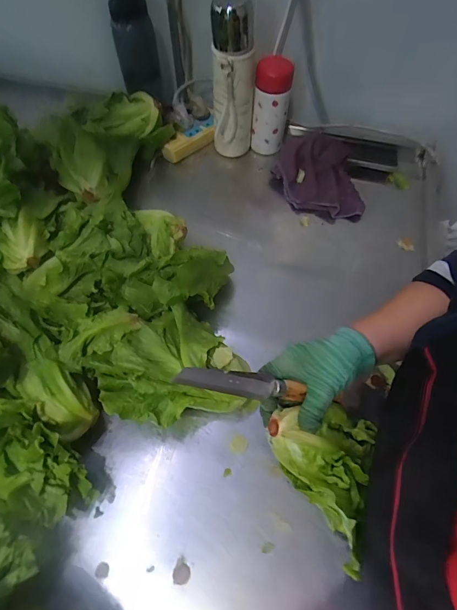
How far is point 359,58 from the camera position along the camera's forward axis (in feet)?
1.368

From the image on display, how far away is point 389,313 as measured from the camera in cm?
39.9

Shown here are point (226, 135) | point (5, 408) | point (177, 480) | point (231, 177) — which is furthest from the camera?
point (231, 177)

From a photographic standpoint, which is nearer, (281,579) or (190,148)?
(281,579)

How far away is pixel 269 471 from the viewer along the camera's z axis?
434 millimetres

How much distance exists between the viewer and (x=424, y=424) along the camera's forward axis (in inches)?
11.03

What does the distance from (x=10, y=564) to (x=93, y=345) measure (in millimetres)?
217

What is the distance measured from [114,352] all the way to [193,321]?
0.106 m

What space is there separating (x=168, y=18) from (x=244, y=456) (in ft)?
2.518

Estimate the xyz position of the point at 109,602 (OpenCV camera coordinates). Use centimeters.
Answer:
(-12.6, 31.6, 37.7)

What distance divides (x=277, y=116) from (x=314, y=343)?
0.489 meters

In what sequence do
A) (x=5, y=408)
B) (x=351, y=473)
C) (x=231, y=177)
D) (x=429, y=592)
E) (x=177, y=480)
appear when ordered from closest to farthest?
1. (x=429, y=592)
2. (x=351, y=473)
3. (x=5, y=408)
4. (x=177, y=480)
5. (x=231, y=177)

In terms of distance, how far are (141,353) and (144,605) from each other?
267 mm

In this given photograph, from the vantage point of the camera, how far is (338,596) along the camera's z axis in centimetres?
36.9

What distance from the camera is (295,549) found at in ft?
1.289

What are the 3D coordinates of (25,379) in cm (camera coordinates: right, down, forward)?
(-23.9, 8.8, 41.8)

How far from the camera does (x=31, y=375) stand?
417 millimetres

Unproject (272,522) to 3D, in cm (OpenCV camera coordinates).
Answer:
(5.0, 25.0, 40.8)

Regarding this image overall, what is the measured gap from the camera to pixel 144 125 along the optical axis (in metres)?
0.677

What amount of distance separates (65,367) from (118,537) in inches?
8.01

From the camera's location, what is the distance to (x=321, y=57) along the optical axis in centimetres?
42.2

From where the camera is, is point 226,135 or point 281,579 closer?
point 281,579

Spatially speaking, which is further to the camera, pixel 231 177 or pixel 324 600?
pixel 231 177
